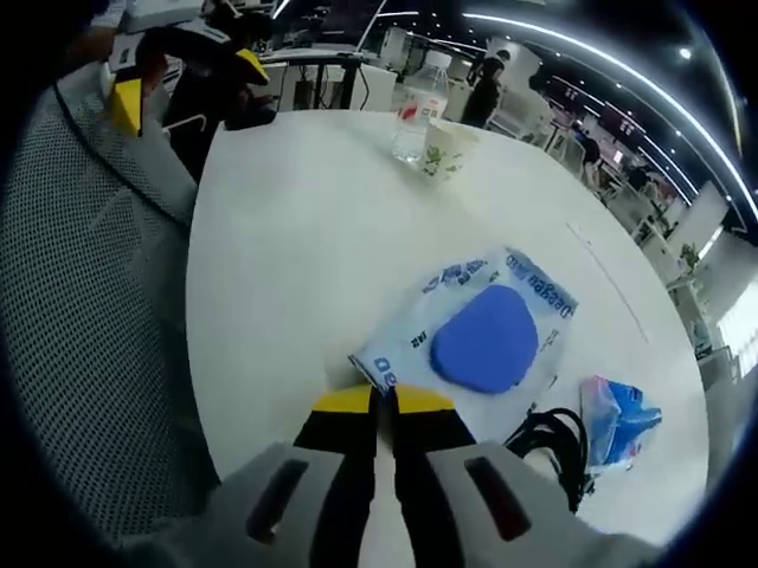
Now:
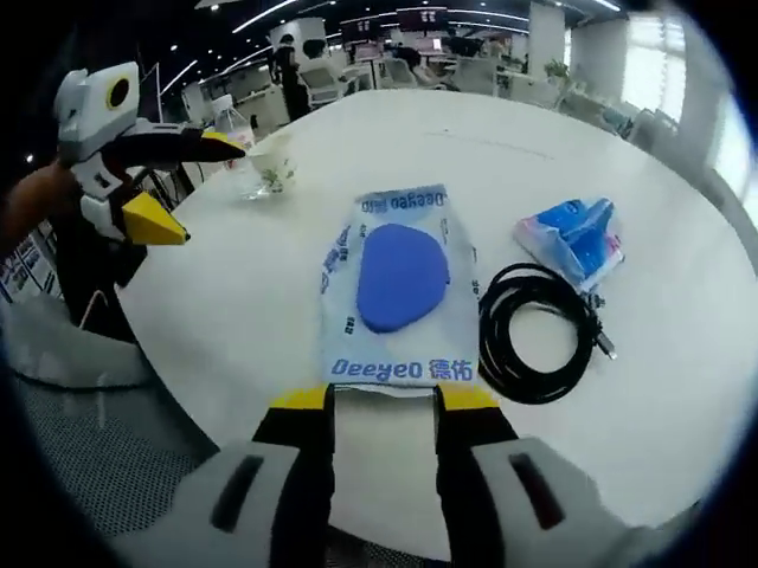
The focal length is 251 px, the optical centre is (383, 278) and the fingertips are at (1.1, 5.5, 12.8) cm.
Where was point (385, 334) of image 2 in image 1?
[439, 376]
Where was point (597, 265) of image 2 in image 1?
[613, 460]
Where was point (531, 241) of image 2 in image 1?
[589, 400]
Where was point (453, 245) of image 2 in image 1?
[544, 359]
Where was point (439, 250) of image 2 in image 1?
[534, 352]
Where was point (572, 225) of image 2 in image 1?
[626, 413]
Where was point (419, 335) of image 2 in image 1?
[464, 404]
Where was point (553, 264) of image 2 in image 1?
[589, 433]
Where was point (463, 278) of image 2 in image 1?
[529, 394]
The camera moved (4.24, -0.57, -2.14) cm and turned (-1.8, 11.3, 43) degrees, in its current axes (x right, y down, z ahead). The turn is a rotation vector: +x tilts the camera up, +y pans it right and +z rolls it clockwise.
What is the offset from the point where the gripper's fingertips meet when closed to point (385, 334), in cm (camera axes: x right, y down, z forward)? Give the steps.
Match in image 1: (439, 376)
Lens distortion: too large to triangulate
Estimated depth ≈ 17.9 cm
Right of the camera = (x - centre x) * depth / focal length = (385 - 383) * 17.9 / 251 = 0.1 cm
Down from the camera = (y - centre y) * depth / focal length = (334 - 278) * 17.9 / 251 = 4.0 cm
Offset = (right, down, depth) - fingertips = (0.1, 4.0, 17.9) - (1.1, 5.5, 12.8) = (-1.0, -1.5, 5.1) cm
Between the fingers? no
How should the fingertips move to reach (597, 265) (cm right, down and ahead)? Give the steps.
Match in image 1: (613, 460)
Lens distortion: too large to triangulate
Estimated depth ≈ 18.2 cm
Right of the camera ≈ 21.4 cm
Down from the camera ≈ -1.3 cm
Offset = (right, down, depth) - fingertips = (21.4, -1.3, 18.2) - (1.1, 5.5, 12.8) = (20.3, -6.8, 5.4) cm
Between the fingers? no
